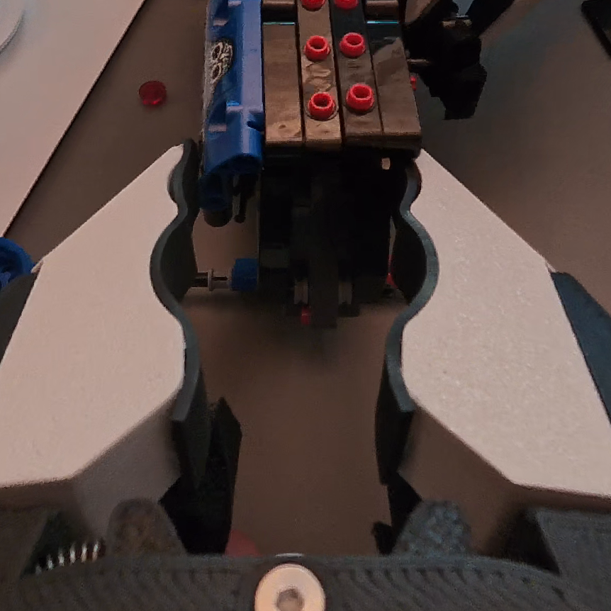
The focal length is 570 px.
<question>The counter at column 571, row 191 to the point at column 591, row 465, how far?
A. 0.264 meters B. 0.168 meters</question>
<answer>B</answer>
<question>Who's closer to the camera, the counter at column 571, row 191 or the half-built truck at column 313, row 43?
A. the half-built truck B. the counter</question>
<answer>A</answer>
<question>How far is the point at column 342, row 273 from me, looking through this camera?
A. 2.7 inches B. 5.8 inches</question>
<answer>B</answer>
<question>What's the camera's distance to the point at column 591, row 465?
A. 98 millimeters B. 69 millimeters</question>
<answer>B</answer>
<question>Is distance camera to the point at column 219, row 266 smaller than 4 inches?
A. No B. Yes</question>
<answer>A</answer>
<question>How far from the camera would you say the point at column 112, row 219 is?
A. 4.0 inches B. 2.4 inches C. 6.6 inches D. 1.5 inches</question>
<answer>A</answer>
